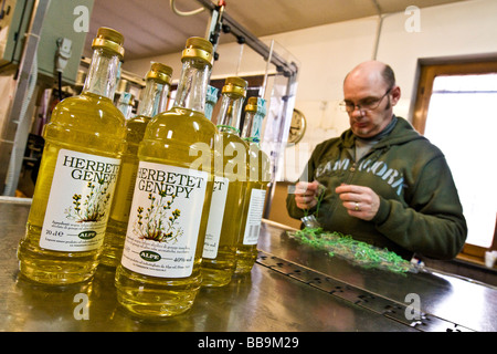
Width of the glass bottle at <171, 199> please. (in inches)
about 3.0 inches
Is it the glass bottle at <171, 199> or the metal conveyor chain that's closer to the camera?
the glass bottle
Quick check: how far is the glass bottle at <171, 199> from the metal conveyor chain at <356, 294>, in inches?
about 12.8 inches
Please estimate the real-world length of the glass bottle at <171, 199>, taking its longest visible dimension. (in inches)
about 11.0 inches
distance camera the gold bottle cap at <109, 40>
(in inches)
about 16.3 inches
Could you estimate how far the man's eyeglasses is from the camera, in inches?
about 51.0 inches
